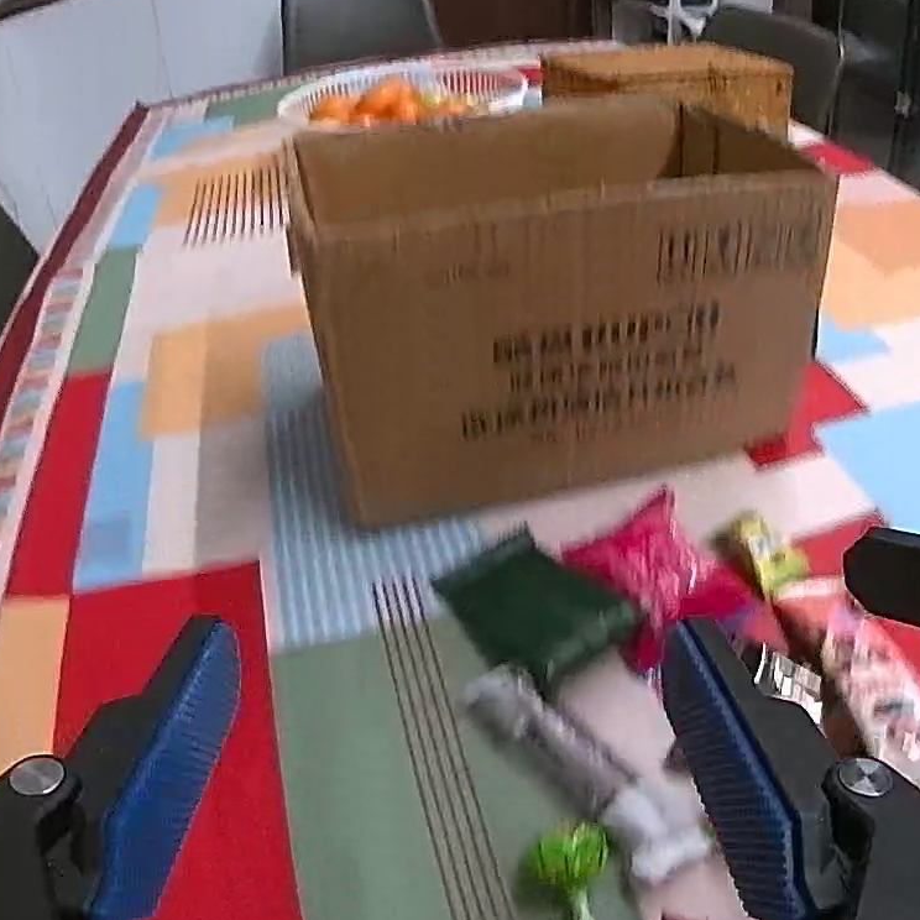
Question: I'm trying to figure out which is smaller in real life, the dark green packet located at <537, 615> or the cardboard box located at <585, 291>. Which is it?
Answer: dark green packet

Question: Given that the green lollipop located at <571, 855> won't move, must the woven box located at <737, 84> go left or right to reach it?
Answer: left

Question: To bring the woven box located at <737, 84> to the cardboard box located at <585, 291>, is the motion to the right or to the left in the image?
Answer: left

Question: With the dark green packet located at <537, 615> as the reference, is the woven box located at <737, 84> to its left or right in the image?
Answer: right

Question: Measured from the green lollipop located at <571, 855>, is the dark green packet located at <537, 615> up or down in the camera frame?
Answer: up

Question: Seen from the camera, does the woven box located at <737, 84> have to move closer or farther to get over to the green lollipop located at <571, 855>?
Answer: closer

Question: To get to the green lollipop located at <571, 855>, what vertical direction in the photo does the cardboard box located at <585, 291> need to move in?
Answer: down

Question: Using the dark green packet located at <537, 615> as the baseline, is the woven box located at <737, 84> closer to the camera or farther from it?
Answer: farther

